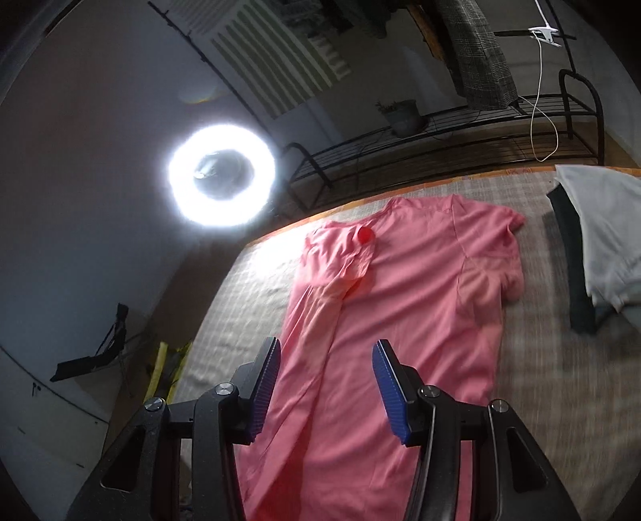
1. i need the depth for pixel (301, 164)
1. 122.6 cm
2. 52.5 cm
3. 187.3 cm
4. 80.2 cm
1
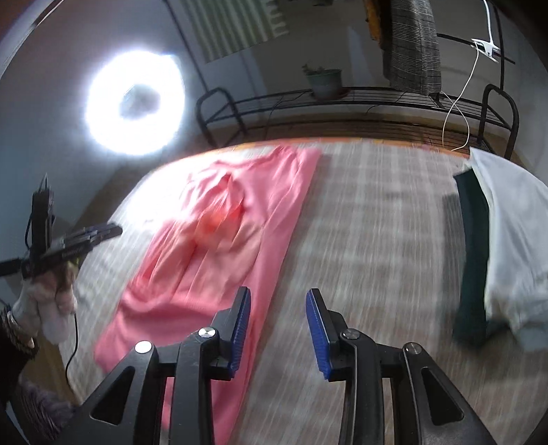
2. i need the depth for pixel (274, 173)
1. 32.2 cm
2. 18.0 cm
1
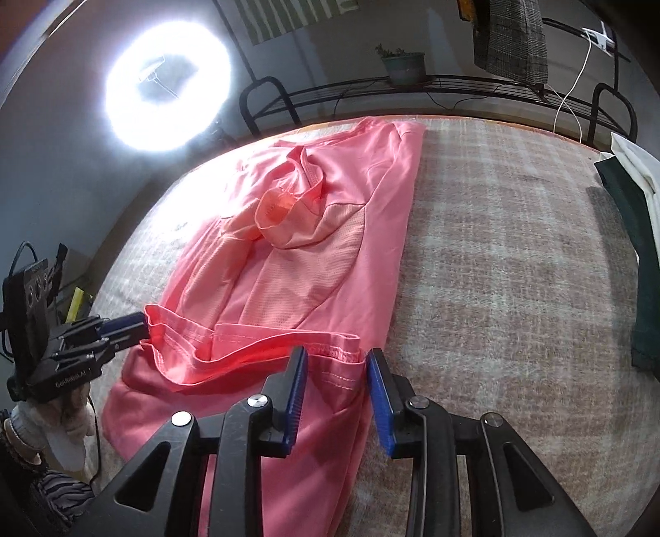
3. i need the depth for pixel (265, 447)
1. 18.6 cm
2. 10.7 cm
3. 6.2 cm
3
